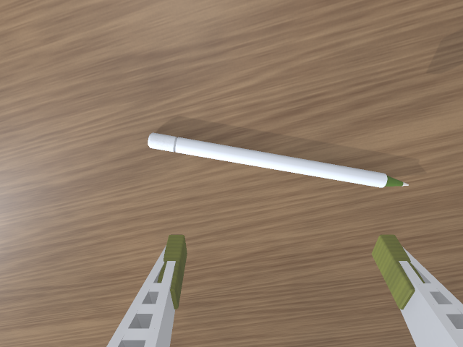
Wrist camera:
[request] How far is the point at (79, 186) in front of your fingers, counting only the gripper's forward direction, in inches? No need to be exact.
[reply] The point at (79, 186): 2 inches.
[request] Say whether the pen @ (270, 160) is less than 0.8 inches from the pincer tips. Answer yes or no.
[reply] No.
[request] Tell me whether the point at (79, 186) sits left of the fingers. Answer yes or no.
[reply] Yes.
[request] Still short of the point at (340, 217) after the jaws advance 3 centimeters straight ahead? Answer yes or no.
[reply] Yes.
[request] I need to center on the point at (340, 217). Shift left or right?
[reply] Confirmed: right.
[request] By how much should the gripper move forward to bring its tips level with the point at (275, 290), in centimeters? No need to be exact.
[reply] 4 centimeters from the fingertips.
